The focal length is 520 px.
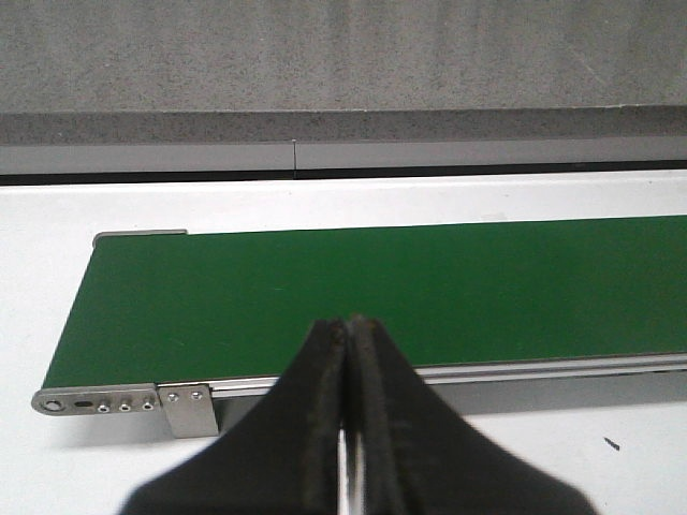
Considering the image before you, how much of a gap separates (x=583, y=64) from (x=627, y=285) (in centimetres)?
36.2

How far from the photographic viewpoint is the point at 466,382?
1.265 feet

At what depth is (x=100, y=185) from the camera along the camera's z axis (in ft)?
2.037

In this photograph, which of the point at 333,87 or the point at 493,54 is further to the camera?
the point at 493,54

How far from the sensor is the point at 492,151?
2.101ft

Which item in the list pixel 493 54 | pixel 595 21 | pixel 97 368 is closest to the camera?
pixel 97 368

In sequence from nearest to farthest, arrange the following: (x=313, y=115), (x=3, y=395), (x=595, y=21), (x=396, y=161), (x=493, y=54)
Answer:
(x=3, y=395), (x=313, y=115), (x=396, y=161), (x=493, y=54), (x=595, y=21)

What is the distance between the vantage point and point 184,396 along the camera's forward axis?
361mm

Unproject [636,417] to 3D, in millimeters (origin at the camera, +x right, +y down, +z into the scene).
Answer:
(232, 147, 423)

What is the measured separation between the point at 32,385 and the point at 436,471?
0.456 m

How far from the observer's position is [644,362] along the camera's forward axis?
15.13 inches

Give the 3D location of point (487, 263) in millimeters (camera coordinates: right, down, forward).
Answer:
(122, 25, 450)

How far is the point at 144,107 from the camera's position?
56.4 cm

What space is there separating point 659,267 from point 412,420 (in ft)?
1.487

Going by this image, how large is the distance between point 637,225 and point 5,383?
0.560m

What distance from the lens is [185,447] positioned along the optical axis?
0.394 meters

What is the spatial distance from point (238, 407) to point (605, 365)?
0.913 ft

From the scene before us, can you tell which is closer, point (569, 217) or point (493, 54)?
point (569, 217)

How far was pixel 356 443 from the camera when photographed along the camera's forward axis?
0.321ft

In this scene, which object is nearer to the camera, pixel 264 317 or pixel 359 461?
pixel 359 461

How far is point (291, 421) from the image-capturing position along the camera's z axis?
0.076 metres

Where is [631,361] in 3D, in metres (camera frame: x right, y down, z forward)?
(0.208, 0.092, 0.384)

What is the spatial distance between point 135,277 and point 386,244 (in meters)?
0.211
